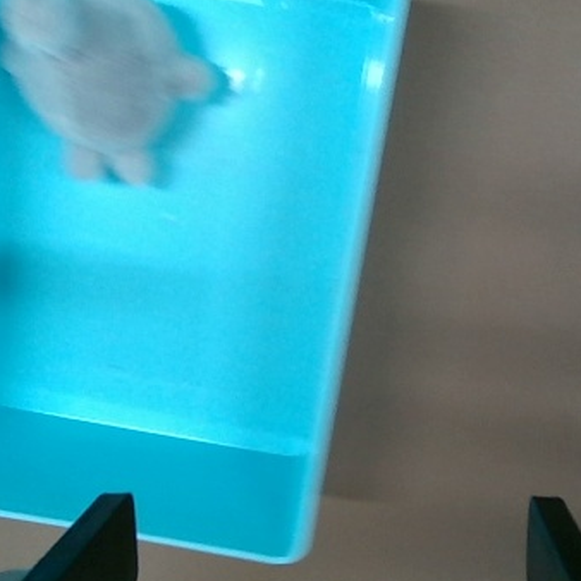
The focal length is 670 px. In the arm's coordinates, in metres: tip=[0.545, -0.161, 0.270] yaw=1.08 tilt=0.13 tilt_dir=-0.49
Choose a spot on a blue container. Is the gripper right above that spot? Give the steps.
Blue container: at (71, 339)
Where the gripper would land: (356, 286)
Gap right in the picture ≈ -0.193 m
Gap up in the picture ≈ -0.034 m
Picture right, in the arm's axes = (cos(yaw), sin(yaw)) = (cos(1.08), sin(1.08)) = (0.471, 0.882)
Picture up, in the arm's axes = (-sin(yaw), cos(yaw)) = (-0.882, 0.471)
Move = gap right * picture right + gap up * picture up = -0.193 * (0.471, 0.882) + (-0.034) * (-0.882, 0.471) = (-0.061, -0.186) m
Target = tip + move = (0.545, -0.161) + (-0.061, -0.186) = (0.484, -0.347) m
Distance to move = sqrt((-0.061)^2 + (-0.186)^2) = 0.196 m
Lined up (within 0.02 m)? 0.196 >= 0.02, so no
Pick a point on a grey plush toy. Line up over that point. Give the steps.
Grey plush toy: at (95, 59)
Where the gripper would land: (356, 286)
Gap right in the picture ≈ -0.129 m
Gap up in the picture ≈ 0.137 m
Picture right, in the arm's axes = (cos(yaw), sin(yaw)) = (cos(1.08), sin(1.08)) = (0.471, 0.882)
Picture up, in the arm's axes = (-sin(yaw), cos(yaw)) = (-0.882, 0.471)
Move = gap right * picture right + gap up * picture up = -0.129 * (0.471, 0.882) + 0.137 * (-0.882, 0.471) = (-0.182, -0.049) m
Target = tip + move = (0.545, -0.161) + (-0.182, -0.049) = (0.363, -0.210) m
Distance to move = sqrt((-0.182)^2 + (-0.049)^2) = 0.188 m
Lined up before the move (within 0.02 m)? 0.188 >= 0.02, so no
